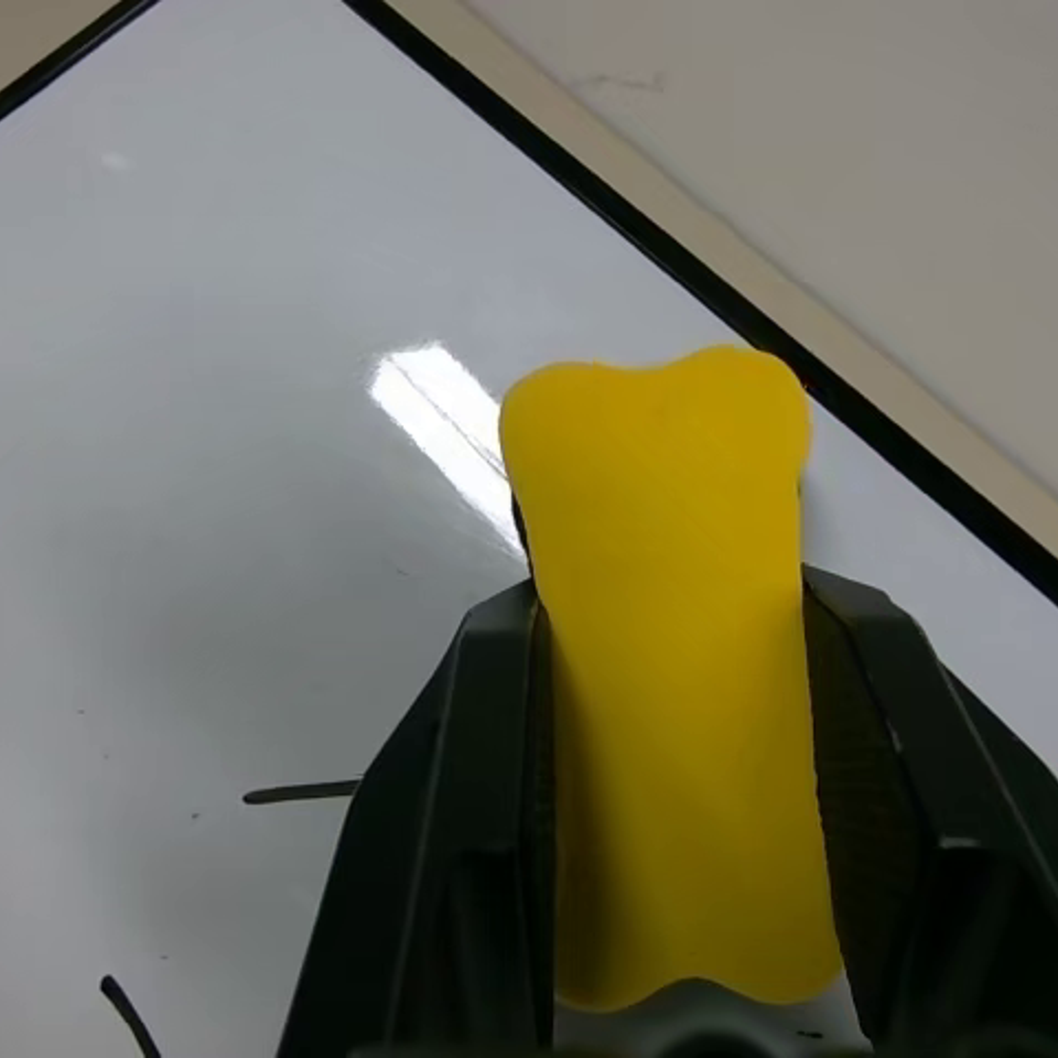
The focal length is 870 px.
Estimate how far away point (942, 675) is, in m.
0.07
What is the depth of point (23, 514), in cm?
12.7
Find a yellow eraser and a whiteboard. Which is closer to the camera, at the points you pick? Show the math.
Yellow eraser: at (653, 479), depth ≈ 9.3 cm
Whiteboard: at (188, 549), depth ≈ 12.4 cm
Comparison: 9.3 < 12.4
Answer: yellow eraser
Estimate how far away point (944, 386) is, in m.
0.13
